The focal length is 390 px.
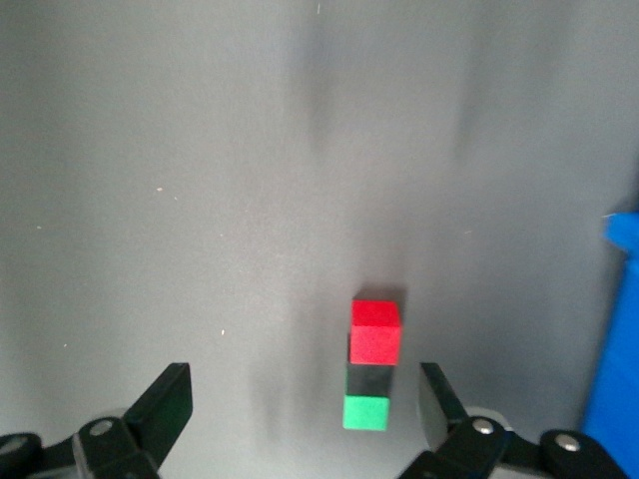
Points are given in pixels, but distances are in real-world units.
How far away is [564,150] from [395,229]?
12.3 centimetres

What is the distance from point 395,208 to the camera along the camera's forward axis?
27.9 centimetres

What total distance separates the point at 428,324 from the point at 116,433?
0.256 m

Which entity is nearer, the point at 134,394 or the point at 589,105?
the point at 589,105

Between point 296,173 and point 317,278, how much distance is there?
85mm

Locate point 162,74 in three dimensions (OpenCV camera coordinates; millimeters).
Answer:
(-105, -110, 253)

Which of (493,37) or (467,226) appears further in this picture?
(467,226)

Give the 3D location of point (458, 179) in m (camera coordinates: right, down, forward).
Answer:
(0.095, -0.043, 0.268)

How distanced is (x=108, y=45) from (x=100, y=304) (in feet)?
0.666

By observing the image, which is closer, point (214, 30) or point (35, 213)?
point (214, 30)

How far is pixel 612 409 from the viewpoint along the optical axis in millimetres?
300

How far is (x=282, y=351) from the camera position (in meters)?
0.333

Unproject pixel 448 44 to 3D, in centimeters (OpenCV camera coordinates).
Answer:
(7.8, -12.2, 23.7)

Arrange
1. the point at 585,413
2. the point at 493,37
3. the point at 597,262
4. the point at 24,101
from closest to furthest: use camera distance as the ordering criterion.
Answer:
the point at 493,37, the point at 24,101, the point at 597,262, the point at 585,413

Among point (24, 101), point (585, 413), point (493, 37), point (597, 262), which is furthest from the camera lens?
point (585, 413)

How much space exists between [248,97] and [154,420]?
20.4cm

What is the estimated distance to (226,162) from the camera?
27.3 cm

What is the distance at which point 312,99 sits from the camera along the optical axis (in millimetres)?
254

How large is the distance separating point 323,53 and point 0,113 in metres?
0.229

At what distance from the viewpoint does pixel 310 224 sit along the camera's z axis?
11.31 inches

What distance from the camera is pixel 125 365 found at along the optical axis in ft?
1.147

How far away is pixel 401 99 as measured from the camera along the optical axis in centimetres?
25.1

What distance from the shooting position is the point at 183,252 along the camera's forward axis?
0.992 ft
